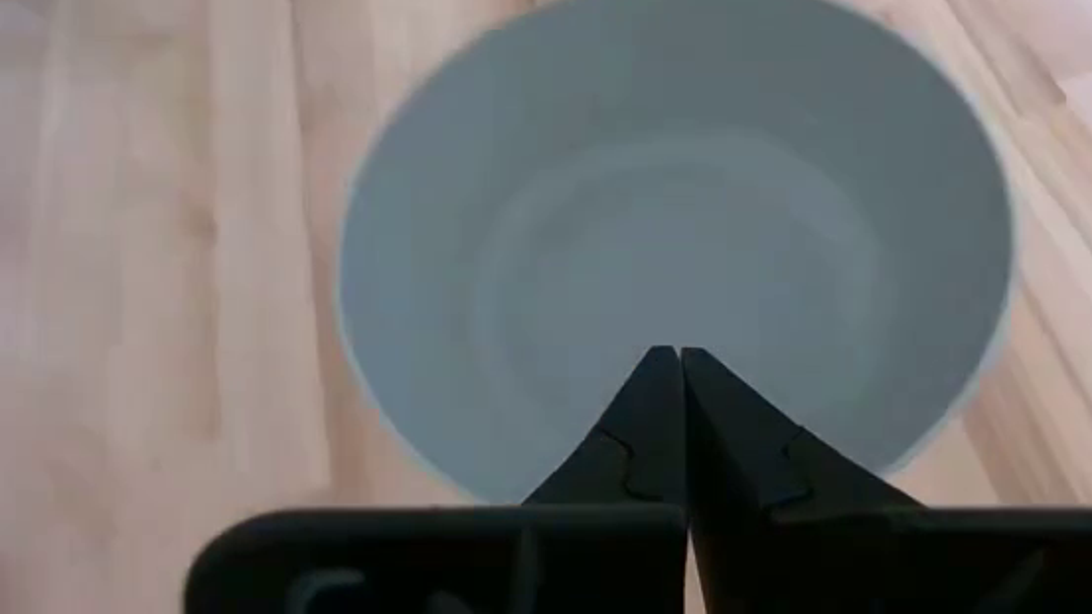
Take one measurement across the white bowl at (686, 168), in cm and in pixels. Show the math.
Real size ≈ 16.2 cm
Edges: (341, 259), (1008, 205)
Size in pixels = √((1008 − 341)² + (259 − 205)²) = 669 px
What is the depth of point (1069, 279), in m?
0.268
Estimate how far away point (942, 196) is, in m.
0.171
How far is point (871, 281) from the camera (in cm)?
19.3
